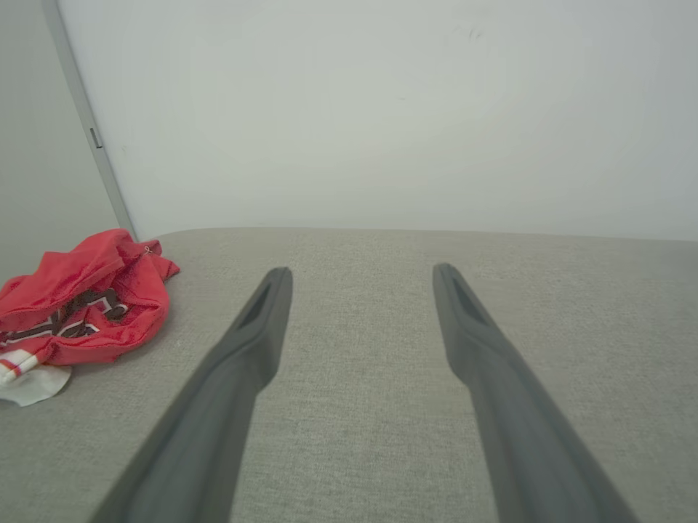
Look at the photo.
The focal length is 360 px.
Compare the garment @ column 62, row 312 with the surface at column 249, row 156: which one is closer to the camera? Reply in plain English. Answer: The garment @ column 62, row 312 is closer.
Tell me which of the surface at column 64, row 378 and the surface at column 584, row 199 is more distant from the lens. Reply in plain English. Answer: The surface at column 584, row 199 is more distant.
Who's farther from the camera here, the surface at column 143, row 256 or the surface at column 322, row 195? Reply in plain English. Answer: The surface at column 322, row 195 is further away.
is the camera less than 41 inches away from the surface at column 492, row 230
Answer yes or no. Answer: Yes
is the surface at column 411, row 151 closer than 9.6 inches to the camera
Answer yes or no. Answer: No
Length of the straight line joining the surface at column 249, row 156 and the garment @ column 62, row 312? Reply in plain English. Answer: They're about 17.1 inches apart.
